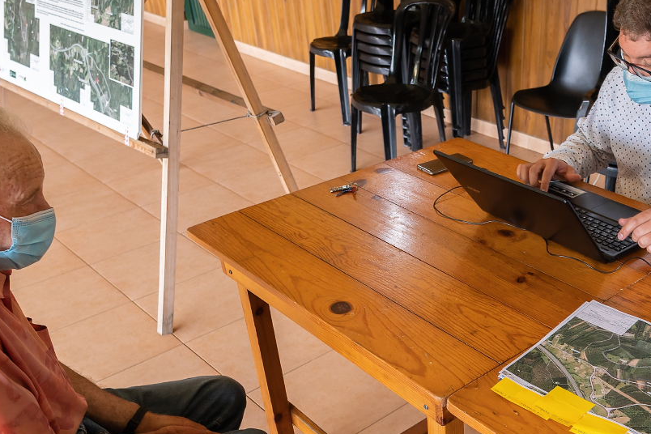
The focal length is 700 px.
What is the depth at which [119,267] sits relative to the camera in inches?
126

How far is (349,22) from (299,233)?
351 centimetres

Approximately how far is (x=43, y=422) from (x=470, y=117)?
3393mm

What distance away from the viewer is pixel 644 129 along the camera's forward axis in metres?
1.86

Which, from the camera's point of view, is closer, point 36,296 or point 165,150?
point 165,150

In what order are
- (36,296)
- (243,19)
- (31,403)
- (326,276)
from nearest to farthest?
(31,403), (326,276), (36,296), (243,19)

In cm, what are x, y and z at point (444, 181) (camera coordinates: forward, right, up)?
(186, 32, 9)

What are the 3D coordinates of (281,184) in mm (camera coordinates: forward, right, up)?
(3853, -231, 165)

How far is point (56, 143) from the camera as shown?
184 inches

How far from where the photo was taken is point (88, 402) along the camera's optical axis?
152cm

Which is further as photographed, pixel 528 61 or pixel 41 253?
pixel 528 61

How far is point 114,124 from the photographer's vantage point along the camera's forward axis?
108 inches

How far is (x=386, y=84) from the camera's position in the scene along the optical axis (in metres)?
3.67

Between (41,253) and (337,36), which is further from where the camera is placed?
(337,36)

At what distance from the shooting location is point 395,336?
1.28 meters

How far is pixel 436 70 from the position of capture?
3.68 meters

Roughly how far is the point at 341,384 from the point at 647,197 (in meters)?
1.13

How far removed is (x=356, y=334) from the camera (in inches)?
50.9

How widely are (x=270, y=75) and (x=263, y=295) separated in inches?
173

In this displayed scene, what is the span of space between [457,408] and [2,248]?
85 cm

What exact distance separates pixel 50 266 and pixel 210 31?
4.33m

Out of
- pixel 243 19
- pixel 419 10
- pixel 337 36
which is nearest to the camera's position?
pixel 419 10

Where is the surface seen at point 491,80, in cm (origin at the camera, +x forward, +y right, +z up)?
(391, 92, 74)
